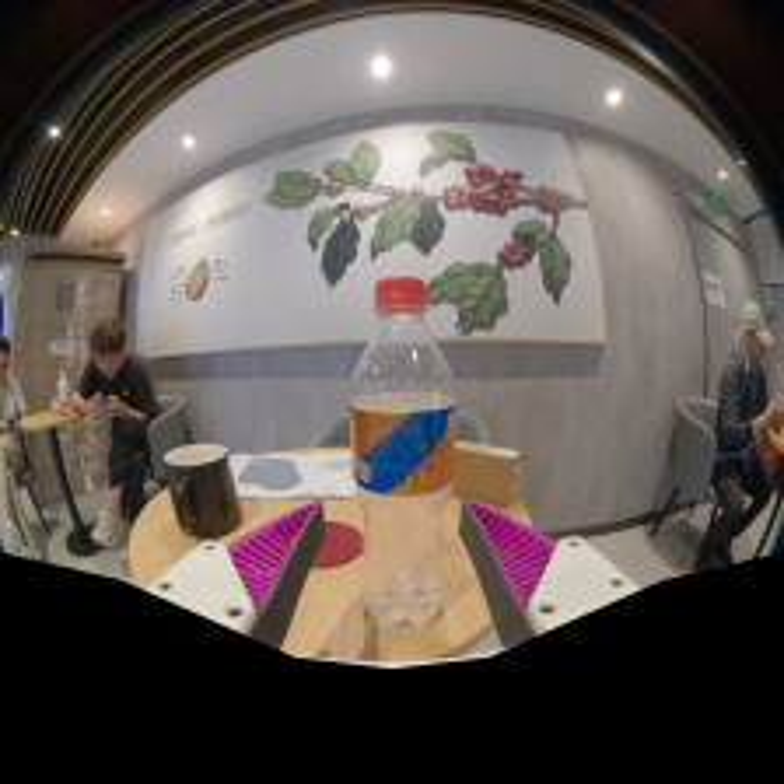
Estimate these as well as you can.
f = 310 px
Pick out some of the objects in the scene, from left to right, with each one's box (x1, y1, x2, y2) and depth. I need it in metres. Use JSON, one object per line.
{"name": "small round table", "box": [130, 490, 532, 662], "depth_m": 0.189}
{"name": "gray chair", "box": [147, 396, 189, 486], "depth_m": 1.442}
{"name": "black mug", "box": [164, 444, 242, 539], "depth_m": 0.278}
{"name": "white paper placemat", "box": [231, 452, 354, 500], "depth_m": 0.497}
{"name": "coffee plant wall picture", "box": [262, 130, 588, 336], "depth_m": 1.270}
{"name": "red round coaster", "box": [312, 522, 364, 567], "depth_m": 0.303}
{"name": "gray chair", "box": [312, 406, 490, 448], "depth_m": 1.177}
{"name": "clear plastic bottle", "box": [350, 276, 455, 626], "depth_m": 0.160}
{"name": "brown cardboard box", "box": [455, 441, 522, 508], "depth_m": 0.395}

